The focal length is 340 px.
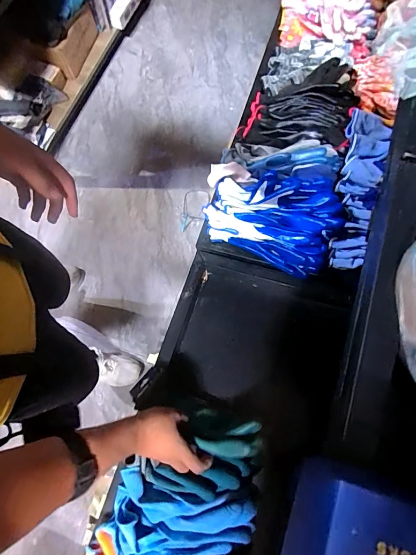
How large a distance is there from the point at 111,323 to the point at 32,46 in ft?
3.866

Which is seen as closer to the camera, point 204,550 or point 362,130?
point 204,550

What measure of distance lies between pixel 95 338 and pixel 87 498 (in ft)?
1.712

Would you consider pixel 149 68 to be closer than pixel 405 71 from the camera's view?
No

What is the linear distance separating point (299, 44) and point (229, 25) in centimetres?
125.7

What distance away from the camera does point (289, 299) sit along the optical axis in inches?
27.18

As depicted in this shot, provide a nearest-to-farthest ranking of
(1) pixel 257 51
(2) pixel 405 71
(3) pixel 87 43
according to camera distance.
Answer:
(2) pixel 405 71 < (3) pixel 87 43 < (1) pixel 257 51

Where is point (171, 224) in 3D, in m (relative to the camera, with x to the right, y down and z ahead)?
(-0.157, -0.232, 1.493)

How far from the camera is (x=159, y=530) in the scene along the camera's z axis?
0.513m

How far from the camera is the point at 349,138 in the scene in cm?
69.1

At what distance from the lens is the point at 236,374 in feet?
2.186

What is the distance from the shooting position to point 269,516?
53.1 centimetres

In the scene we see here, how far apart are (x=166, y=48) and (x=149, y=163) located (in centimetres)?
71.9

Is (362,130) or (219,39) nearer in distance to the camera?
(362,130)

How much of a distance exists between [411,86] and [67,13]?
1623 mm

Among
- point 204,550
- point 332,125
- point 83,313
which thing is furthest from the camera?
point 83,313

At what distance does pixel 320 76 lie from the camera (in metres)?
0.771

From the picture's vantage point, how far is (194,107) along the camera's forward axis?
168.9 centimetres

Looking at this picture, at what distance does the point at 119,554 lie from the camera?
51.1 cm

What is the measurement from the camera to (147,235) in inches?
58.14

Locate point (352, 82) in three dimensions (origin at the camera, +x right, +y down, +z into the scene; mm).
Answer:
(323, -435, 768)

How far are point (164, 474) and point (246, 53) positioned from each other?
1935 millimetres

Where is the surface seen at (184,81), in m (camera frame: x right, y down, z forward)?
(-0.118, -0.990, 1.734)
